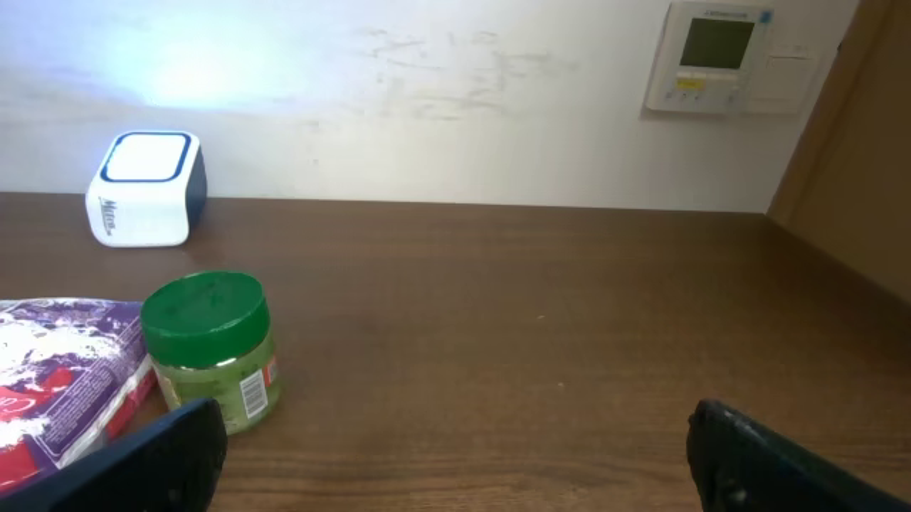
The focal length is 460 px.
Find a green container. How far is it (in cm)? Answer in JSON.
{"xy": [207, 332], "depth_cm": 24.5}
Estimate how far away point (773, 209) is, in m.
0.700
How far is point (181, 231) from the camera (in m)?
0.474
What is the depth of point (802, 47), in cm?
59.2
